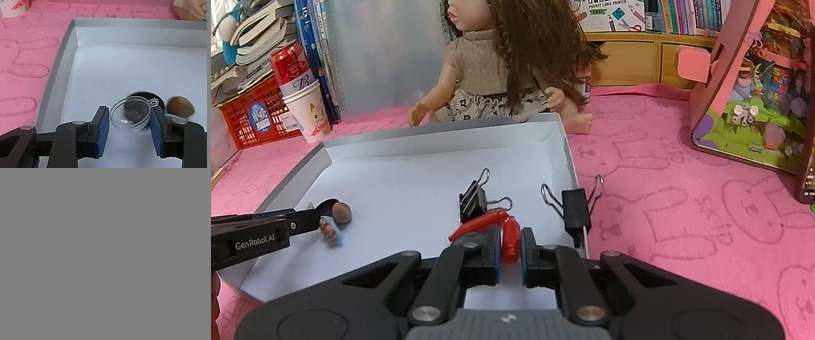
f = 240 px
For the tray at pixel (55, 76) versus pixel (162, 78), the deeper object is pixel (162, 78).
For pixel (179, 25) versus pixel (38, 93), the deeper object is pixel (179, 25).
For pixel (111, 48) versus pixel (128, 3), the deeper object is pixel (128, 3).
From the lens, pixel (137, 35) is about 265 mm away.
The estimated distance from pixel (38, 93) to the tray at pixel (55, 76) is 37 mm.
